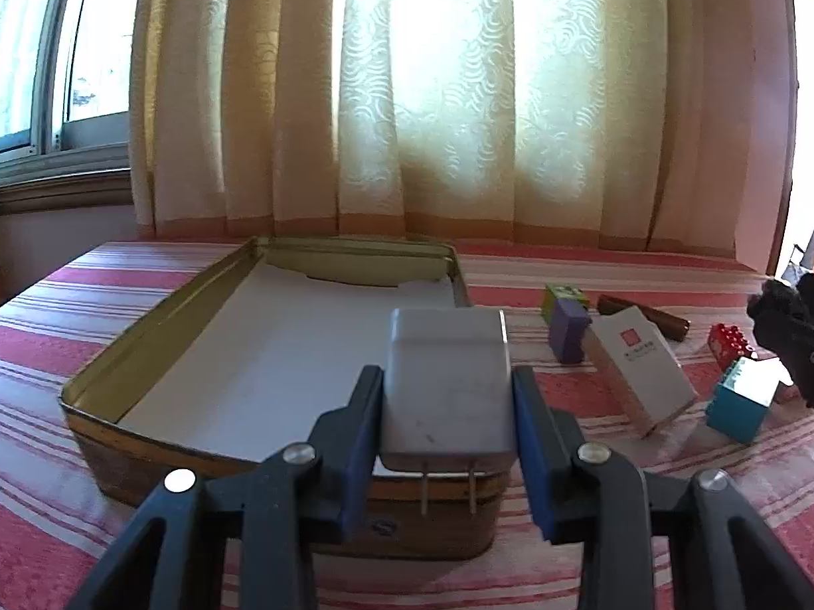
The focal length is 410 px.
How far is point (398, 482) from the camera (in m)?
0.11
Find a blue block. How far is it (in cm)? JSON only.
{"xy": [741, 405], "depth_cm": 19.6}
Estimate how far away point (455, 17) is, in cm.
47.0
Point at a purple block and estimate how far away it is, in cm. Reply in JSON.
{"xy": [568, 328], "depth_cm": 28.2}
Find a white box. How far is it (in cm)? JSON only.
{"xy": [641, 368], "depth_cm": 21.6}
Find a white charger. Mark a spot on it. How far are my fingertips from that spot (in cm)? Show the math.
Where the fingertips would meet: pixel (445, 379), depth: about 13.1 cm
White charger: pixel (449, 385), depth: about 10.7 cm
Ahead = object depth - fingertip depth = 10.7 - 13.1 = -2.4 cm
Right of the fingertips: about 0.1 cm
Down from the fingertips: about -0.5 cm
Distance = sqrt(ahead^2 + right^2 + down^2) = sqrt((-2.4)^2 + 0.1^2 + (-0.5)^2) = 2.5 cm
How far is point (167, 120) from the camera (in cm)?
43.8
